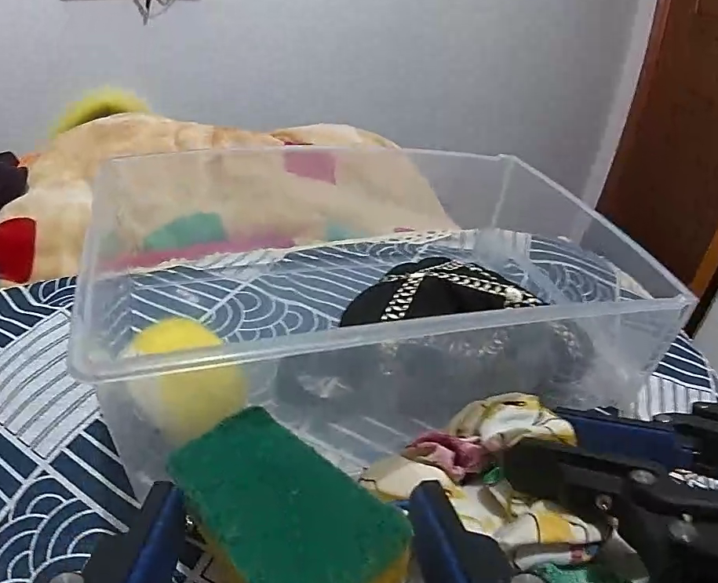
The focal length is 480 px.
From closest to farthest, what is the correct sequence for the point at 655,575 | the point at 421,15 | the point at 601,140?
the point at 655,575 → the point at 421,15 → the point at 601,140

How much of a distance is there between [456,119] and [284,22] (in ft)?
2.479

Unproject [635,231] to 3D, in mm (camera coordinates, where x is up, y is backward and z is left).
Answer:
(334, -2027, -1318)

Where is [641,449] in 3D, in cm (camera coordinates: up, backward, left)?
(-4.9, -14.1, -10.0)

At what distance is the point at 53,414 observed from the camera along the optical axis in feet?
0.551

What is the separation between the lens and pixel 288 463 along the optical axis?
111 millimetres

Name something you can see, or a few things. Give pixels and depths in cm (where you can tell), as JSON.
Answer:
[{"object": "black chained bag", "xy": [440, 295], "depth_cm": 22.4}, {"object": "yellow ball", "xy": [188, 381], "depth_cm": 11.6}, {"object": "green-and-yellow sponge", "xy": [291, 530], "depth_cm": 9.4}, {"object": "beige blanket", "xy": [236, 177], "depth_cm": 25.3}, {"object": "clear plastic bin", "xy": [377, 342]}]

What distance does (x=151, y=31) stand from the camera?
1.180 meters

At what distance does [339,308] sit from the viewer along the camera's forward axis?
0.260 meters

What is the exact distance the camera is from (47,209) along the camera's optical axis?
0.501 metres

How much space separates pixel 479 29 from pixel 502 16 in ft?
0.421

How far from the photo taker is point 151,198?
0.237m

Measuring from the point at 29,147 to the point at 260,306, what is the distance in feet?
4.600

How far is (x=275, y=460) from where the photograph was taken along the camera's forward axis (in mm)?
111

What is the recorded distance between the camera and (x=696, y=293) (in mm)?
1164

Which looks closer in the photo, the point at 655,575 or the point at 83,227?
the point at 655,575

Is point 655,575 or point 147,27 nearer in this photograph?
point 655,575

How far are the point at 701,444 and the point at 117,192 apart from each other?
0.282 metres
